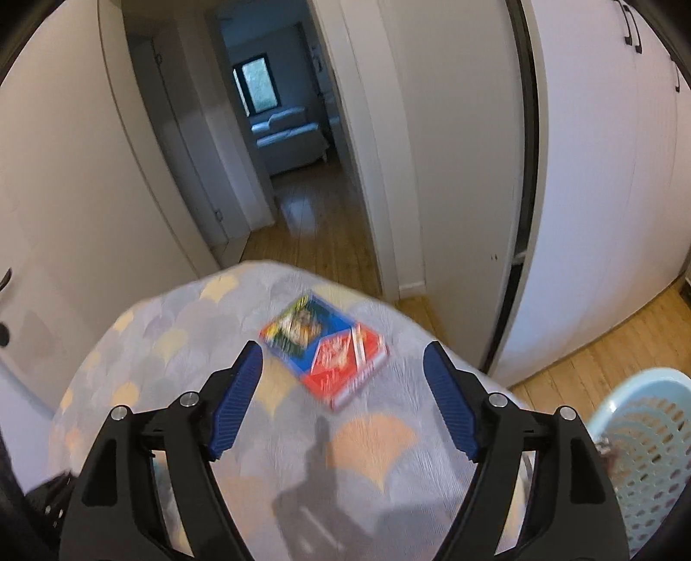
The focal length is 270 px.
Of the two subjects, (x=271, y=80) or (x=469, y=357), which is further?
(x=271, y=80)

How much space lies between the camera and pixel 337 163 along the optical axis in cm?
316.8

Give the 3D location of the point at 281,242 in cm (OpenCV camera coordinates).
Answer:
(-48.5, -29.0, 198.6)

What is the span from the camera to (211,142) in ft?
5.567

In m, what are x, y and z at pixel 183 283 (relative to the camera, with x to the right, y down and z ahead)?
(-0.652, 0.011, 0.935)

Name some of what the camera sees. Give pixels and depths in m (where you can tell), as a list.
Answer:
- light blue perforated basket (638, 432)
- open doorway (281, 152): 3.195 m
- cloth (173, 345): 0.243 m

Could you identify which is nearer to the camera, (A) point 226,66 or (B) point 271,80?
(A) point 226,66

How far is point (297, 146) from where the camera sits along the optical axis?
318.7 cm

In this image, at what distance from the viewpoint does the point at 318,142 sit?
3.197m

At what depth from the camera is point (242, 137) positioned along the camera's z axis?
5.781 ft

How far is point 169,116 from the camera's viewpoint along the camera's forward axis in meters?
1.447

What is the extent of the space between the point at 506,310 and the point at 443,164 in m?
0.375

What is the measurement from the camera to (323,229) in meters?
1.972

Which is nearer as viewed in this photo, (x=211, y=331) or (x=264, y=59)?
(x=211, y=331)

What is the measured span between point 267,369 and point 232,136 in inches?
82.86

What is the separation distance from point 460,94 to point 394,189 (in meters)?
0.509

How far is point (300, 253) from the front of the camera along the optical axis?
5.904 ft

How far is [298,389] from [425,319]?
98.5 centimetres
